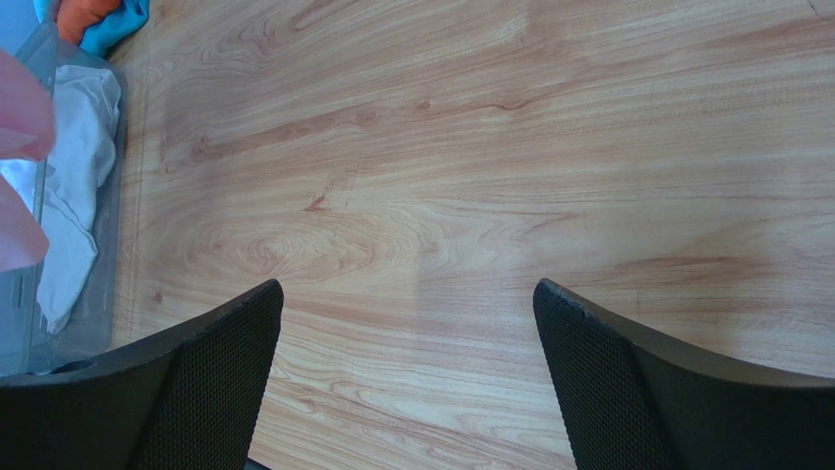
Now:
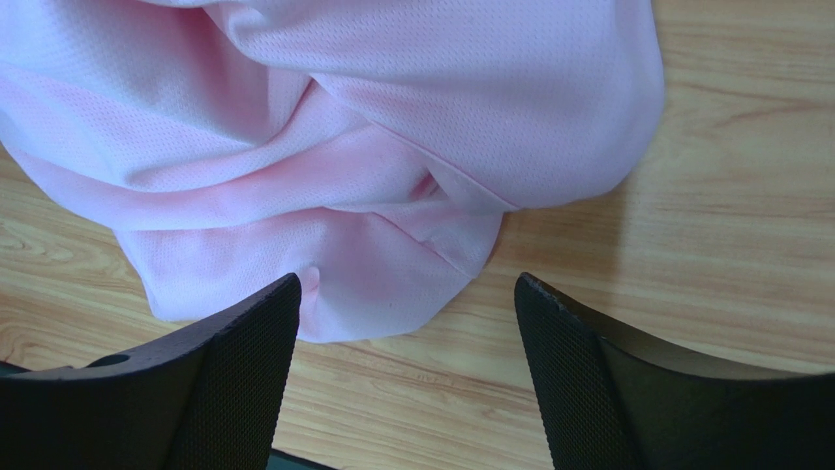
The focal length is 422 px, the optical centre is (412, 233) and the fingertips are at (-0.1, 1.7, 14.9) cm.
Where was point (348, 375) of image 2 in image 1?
[349, 422]
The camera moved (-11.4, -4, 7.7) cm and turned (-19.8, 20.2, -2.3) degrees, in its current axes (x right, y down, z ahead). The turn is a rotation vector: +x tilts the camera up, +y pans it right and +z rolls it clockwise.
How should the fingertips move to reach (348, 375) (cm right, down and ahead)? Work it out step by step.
Same point in image 1: (349, 422)
Lens distortion: small
Corrected for the turn = (349, 422) rotated by (19.8, -20.2, 2.3) degrees = (189, 270)
Shift in x = 189 - 348 = -159 px
Pixels from centre = 189 - 412 = -223 px
Depth = (focal length × move right - pixels from centre × move ahead) / shift = (422 × (-11.4) - (-223) × 7.7) / (-159) = (-4810.8 - (-1717.1)) / (-159) = -3093.7 / (-159) = 19.5 cm
Right of the camera = (x - centre x) × depth / focal length = (348 - 412) × 19.5 / 422 = -3.0 cm
Down from the camera = (y - centre y) × depth / focal length = (375 - 233) × 19.5 / 422 = 6.6 cm
Offset = (right, down, depth) - fingertips = (-3.0, 6.6, 19.5) - (-0.1, 1.7, 14.9) = (-2.9, 4.9, 4.6) cm
Between the fingers? no
